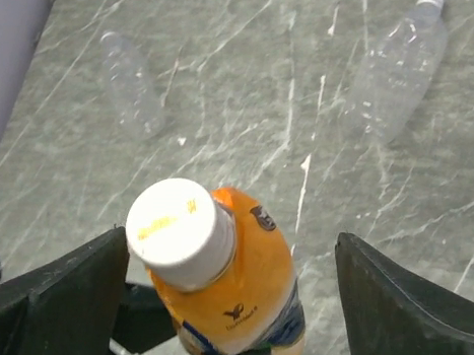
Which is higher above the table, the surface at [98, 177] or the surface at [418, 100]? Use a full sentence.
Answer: The one that's higher is the surface at [418, 100].
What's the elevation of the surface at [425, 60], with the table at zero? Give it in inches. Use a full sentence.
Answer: Relative to the table, the height of the surface at [425, 60] is 1.3 inches.
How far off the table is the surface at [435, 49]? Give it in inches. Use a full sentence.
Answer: Relative to the table, the height of the surface at [435, 49] is 1.3 inches.
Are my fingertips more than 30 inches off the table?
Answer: No.
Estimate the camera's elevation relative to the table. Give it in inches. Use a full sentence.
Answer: The camera is 20.1 inches above the table.
